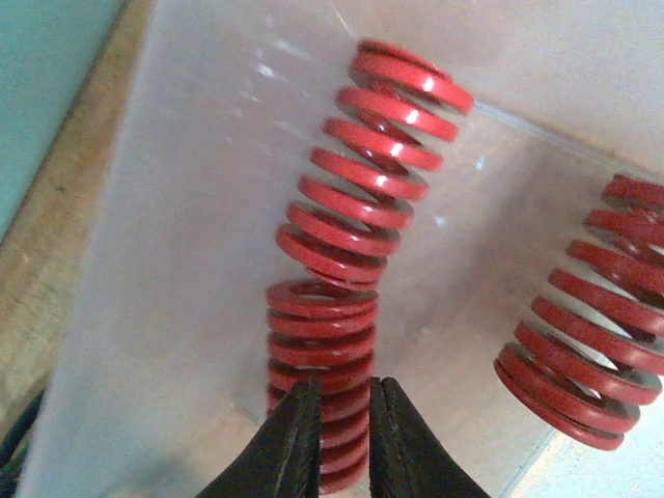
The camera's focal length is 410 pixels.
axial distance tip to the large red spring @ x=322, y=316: 6 millimetres
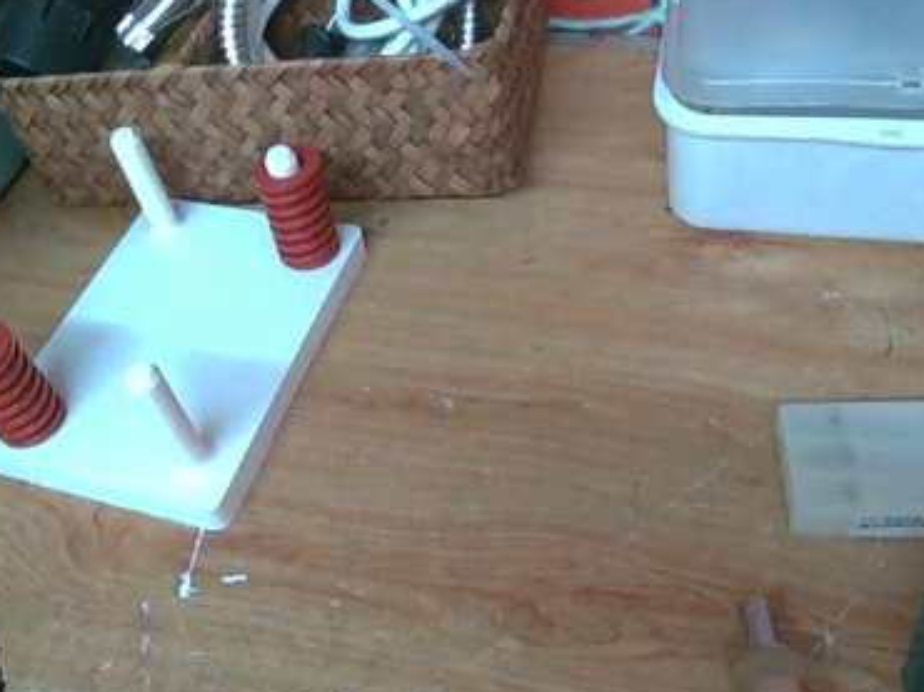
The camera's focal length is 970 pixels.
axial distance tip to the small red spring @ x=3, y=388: 249 millimetres
